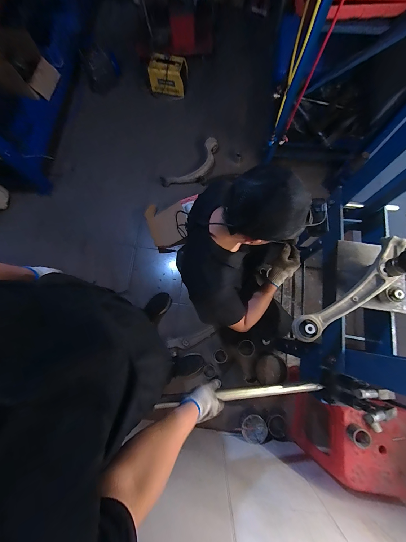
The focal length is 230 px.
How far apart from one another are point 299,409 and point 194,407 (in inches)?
32.10

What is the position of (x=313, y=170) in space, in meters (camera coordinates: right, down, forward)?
(0.676, -0.617, 1.405)

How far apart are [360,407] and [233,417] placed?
2.144 ft

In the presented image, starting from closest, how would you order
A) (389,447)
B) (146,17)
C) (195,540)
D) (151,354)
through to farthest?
(151,354) → (195,540) → (389,447) → (146,17)

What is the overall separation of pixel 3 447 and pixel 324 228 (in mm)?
659

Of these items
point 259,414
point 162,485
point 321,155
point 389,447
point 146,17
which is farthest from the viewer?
point 146,17

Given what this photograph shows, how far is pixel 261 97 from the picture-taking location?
52.43 inches

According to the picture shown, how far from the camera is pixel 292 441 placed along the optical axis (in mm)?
1051

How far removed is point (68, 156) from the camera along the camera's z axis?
1.412 metres

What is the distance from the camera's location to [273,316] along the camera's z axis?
44.95 inches

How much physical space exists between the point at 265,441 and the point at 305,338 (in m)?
0.802

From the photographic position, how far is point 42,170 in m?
1.408

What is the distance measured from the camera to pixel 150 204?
1407 millimetres

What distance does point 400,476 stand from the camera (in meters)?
0.712

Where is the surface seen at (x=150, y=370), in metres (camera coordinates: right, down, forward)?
(-0.112, 0.210, 0.486)

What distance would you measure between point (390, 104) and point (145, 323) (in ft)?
5.041

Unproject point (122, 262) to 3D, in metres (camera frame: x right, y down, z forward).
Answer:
(-0.500, -0.052, 1.419)

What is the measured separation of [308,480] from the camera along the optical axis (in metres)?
0.833

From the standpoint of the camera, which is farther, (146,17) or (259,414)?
(146,17)

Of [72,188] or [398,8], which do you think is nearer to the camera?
[398,8]

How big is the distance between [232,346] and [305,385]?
50.2 centimetres

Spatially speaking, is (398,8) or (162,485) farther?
(398,8)

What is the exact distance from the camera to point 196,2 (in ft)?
4.588
